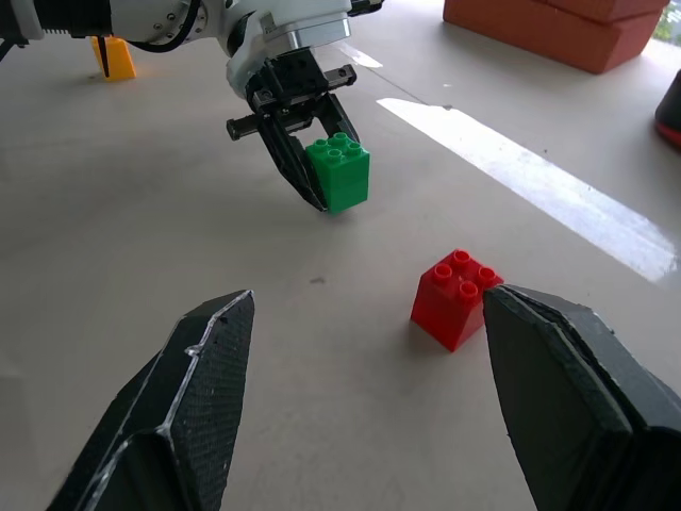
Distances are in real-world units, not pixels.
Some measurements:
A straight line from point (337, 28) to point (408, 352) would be 208 millimeters long.
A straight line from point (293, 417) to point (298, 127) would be 203 millimeters long.
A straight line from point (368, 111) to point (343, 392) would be 291 millimeters long.
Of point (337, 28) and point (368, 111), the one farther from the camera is point (368, 111).
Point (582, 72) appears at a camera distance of 495 millimeters.
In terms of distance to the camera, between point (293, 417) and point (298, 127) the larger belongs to point (298, 127).
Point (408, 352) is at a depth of 216 millimeters.
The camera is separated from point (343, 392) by 200 millimeters.
